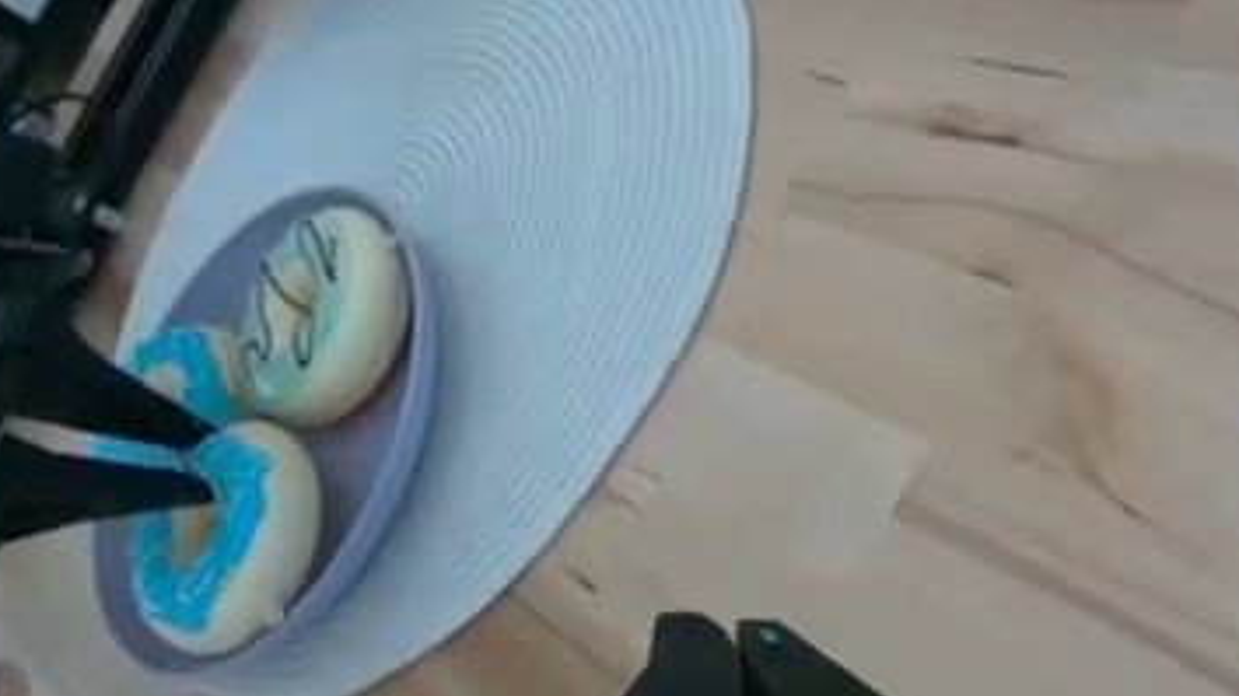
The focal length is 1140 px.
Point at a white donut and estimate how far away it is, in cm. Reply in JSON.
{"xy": [327, 313], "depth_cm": 40.2}
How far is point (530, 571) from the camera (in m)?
0.352
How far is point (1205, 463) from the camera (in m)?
0.241
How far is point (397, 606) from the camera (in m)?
0.380
